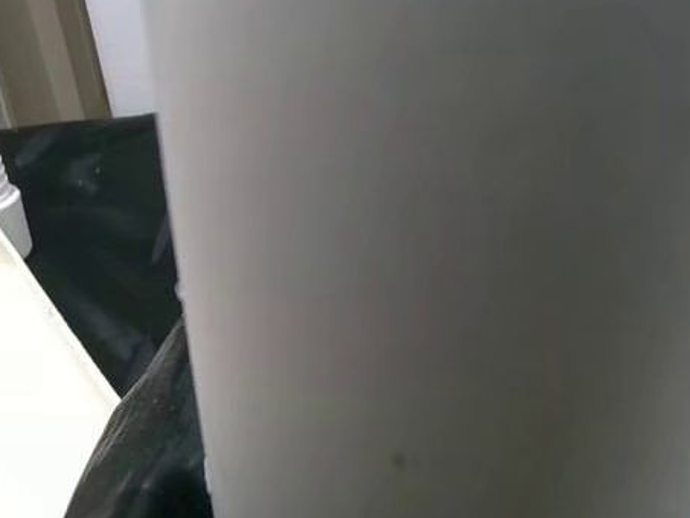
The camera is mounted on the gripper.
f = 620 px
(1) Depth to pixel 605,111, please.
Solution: 4.3 centimeters.
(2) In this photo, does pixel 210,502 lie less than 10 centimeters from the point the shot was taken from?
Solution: Yep.
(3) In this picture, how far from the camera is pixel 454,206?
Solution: 4.6 centimeters.
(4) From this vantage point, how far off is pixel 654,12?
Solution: 4.0 centimeters.
